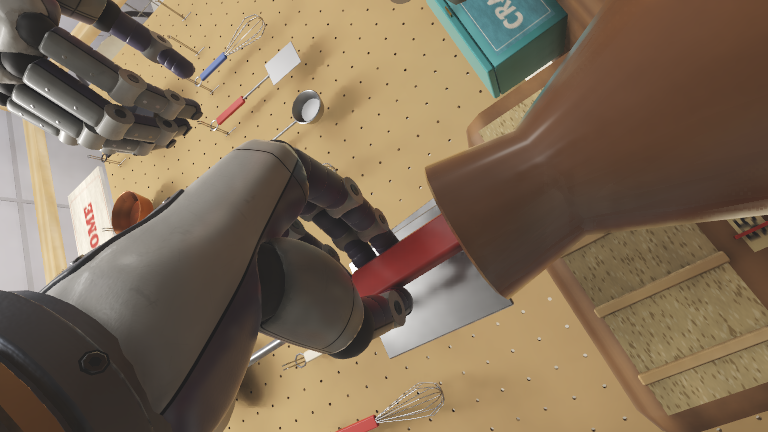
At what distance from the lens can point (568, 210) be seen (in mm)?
143

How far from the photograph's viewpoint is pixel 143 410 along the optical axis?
0.058 meters

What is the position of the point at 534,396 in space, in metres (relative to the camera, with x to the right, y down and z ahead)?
(0.255, 0.305, 0.599)

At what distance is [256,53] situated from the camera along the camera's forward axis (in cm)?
98.5

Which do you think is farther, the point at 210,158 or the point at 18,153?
the point at 18,153

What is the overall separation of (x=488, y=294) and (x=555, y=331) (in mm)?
489

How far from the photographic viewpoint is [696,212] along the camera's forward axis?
13.2cm

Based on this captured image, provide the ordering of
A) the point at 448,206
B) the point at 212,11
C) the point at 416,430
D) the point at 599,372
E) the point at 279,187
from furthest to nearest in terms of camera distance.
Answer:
the point at 212,11 → the point at 416,430 → the point at 599,372 → the point at 448,206 → the point at 279,187

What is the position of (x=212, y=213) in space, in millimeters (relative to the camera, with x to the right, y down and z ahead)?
(-44, -1, 90)

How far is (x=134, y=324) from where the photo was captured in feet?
0.210

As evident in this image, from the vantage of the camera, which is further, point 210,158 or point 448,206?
point 210,158

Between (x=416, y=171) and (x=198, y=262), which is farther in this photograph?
(x=416, y=171)

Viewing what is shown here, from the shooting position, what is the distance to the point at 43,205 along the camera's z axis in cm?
149.9

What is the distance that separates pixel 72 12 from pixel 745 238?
0.466 metres

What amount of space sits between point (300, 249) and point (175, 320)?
3.9 cm

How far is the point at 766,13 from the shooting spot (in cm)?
9.9

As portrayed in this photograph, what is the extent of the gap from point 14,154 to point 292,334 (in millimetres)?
2850

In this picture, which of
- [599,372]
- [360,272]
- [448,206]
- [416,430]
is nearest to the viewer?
[448,206]

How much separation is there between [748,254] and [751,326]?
0.152 feet

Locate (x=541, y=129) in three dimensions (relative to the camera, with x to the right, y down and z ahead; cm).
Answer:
(6.5, -3.6, 14.7)

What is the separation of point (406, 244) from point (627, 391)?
0.736 feet

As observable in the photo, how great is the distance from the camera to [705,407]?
9.21 inches

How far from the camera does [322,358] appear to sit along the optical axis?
779mm
